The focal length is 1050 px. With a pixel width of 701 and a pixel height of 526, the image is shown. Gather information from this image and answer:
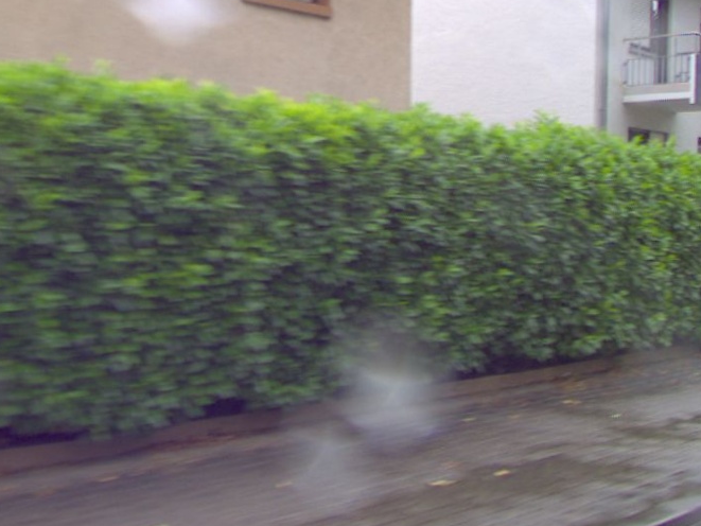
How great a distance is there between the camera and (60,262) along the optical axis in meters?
5.45

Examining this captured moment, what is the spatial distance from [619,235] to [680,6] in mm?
15041

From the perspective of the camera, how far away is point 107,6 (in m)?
11.5

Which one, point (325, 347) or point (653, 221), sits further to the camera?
point (653, 221)

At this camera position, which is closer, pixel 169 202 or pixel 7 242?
pixel 7 242

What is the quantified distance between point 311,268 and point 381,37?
352 inches

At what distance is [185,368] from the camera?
20.7 ft

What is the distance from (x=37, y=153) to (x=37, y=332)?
0.92 meters

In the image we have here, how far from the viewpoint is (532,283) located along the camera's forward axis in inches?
363

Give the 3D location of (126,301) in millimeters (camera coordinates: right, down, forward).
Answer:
(-1253, 213, 5827)

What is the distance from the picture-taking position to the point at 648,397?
9302 mm

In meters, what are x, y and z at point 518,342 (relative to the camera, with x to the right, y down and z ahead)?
(1.34, 0.62, 9.29)

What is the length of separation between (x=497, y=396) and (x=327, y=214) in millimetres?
2364

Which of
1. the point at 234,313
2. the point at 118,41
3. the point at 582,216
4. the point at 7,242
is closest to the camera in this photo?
the point at 7,242

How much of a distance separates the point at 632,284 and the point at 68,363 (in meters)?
6.28

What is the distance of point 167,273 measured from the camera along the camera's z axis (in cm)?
610

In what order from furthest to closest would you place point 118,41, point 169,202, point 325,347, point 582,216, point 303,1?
point 303,1, point 118,41, point 582,216, point 325,347, point 169,202

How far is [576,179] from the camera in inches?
381

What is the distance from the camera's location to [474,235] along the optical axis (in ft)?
27.9

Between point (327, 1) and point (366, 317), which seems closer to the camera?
point (366, 317)

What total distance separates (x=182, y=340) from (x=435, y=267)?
2.52 meters

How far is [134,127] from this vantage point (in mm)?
5980

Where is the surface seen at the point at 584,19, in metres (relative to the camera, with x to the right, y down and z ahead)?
(4.31, -4.44, 21.09)
